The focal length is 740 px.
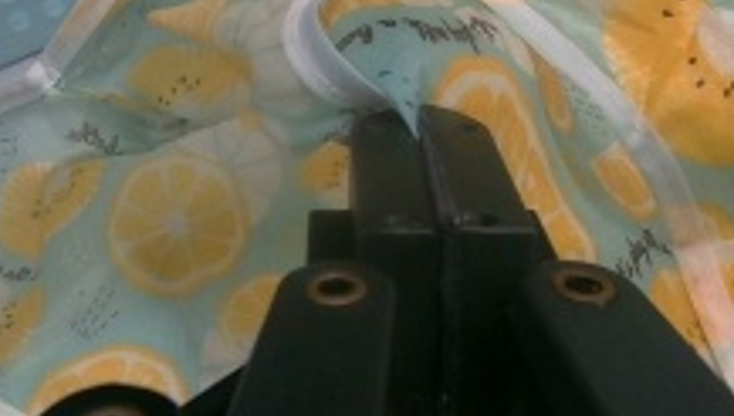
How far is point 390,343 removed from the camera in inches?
2.61

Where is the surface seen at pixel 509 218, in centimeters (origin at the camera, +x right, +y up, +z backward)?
(1.6, -0.1, -8.3)

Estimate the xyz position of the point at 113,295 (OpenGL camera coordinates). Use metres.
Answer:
(-0.074, -0.025, -0.216)

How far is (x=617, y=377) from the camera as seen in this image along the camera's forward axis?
0.203ft

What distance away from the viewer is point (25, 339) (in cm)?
22.4

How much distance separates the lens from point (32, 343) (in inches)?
8.82

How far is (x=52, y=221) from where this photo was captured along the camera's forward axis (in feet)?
0.688

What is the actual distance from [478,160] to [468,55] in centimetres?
6.3

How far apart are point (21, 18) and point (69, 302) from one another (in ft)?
0.474

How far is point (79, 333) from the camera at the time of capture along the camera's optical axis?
0.729ft

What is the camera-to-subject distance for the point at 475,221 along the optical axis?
3.27 inches

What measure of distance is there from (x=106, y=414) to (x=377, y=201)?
40 mm

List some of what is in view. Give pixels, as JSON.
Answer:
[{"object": "white strap", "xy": [350, 86]}]

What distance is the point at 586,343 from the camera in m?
0.066
